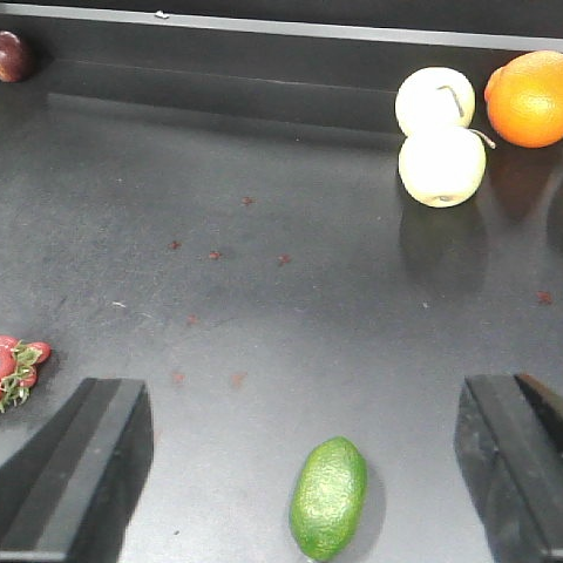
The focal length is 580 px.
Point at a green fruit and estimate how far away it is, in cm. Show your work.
Location: (331, 487)
Endpoints: (296, 489), (362, 507)
Size in the image = √((362 - 296)² + (507 - 489)²) = 68 px
Real size ≈ 4.6 cm
Distance = focal length × real size / size in the image = 580 × 4.6 / 68 = 39.2 cm
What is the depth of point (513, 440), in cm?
9.2
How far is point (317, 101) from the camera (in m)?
0.720
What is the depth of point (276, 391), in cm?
49.6
